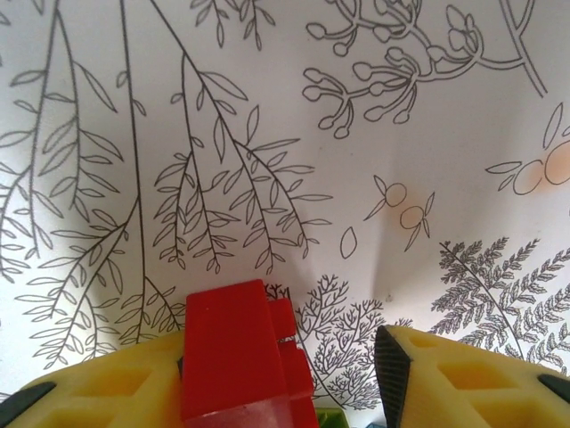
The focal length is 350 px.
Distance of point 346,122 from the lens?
2.9 inches
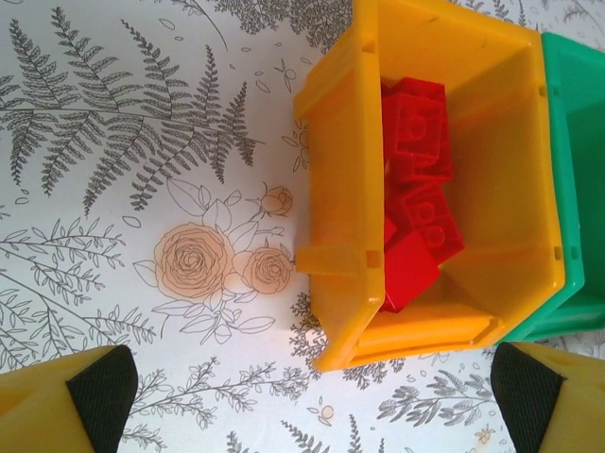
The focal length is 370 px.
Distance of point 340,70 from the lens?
6.6 inches
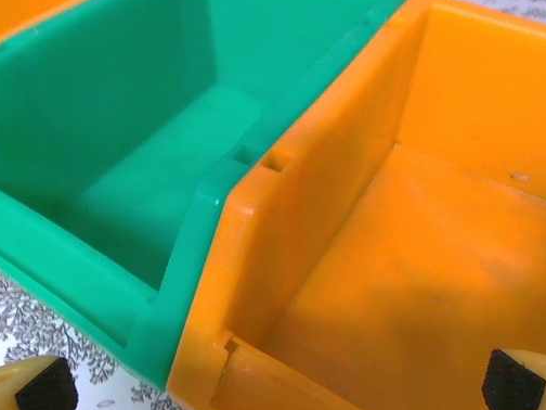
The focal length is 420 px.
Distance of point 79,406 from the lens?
6.0 inches
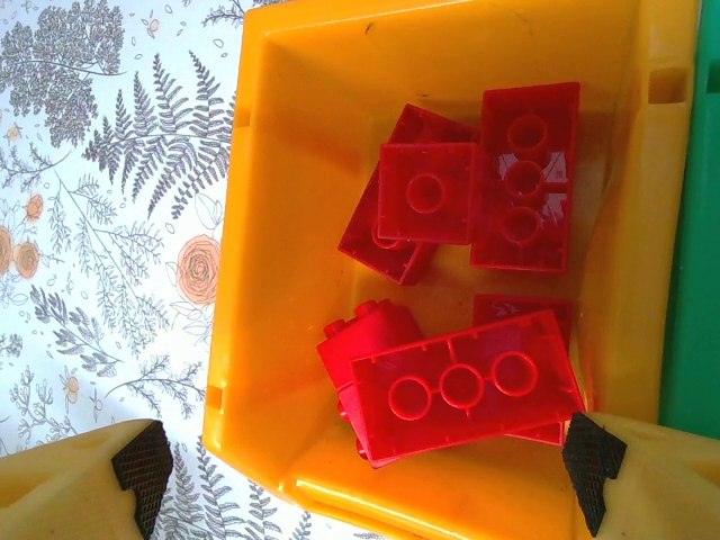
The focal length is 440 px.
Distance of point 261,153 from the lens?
5.4 inches
